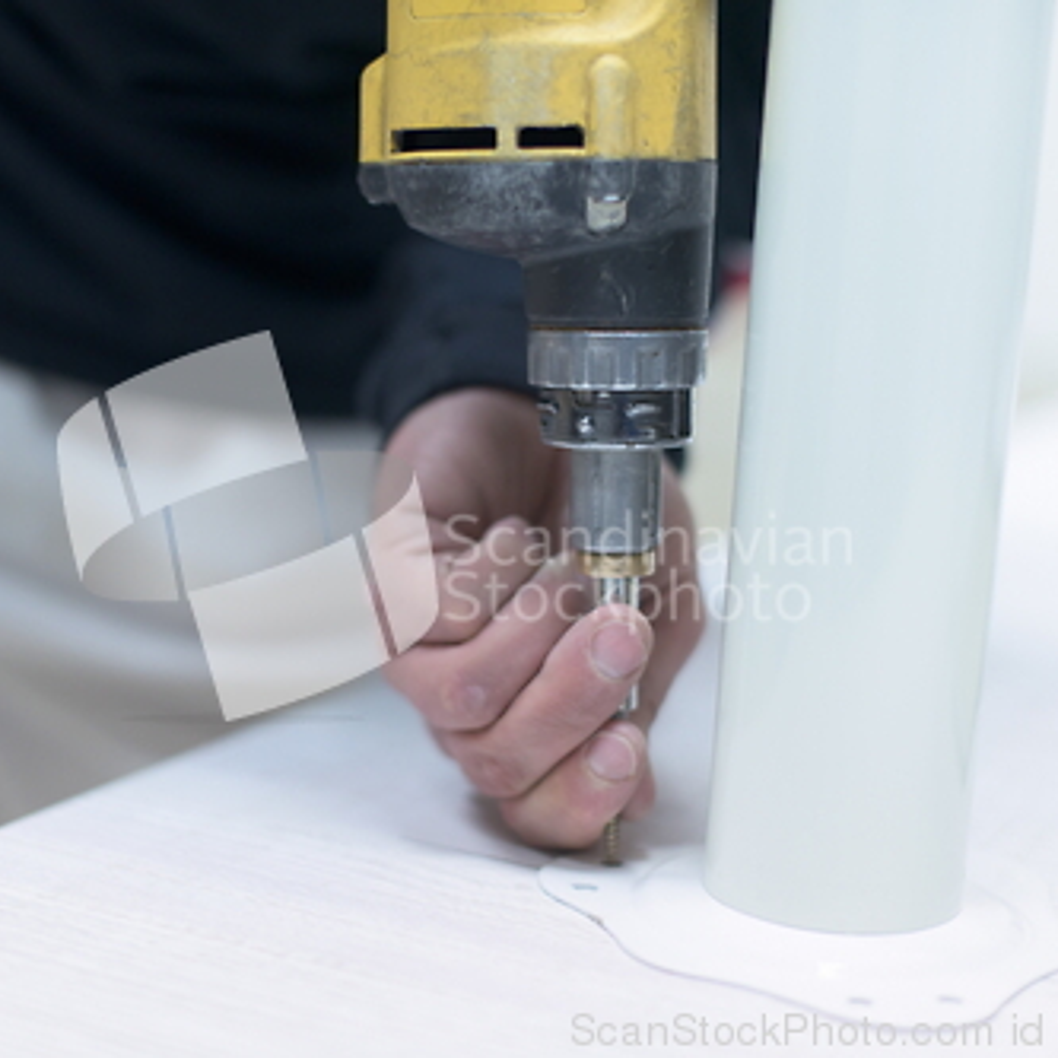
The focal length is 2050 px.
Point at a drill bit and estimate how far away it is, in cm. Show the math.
Pixel: (627, 703)
Edges: (614, 865), (621, 579)
Span in pixels = √((621 - 614)² + (865 - 579)²) = 286 px
Real span ≈ 8.0 cm
Distance from the camera = focal length × real span / span in pixels = 2050 × 8.0 / 286 = 57.3 cm
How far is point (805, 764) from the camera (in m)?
0.53
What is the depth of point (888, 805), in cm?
53.2
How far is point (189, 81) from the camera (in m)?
0.86
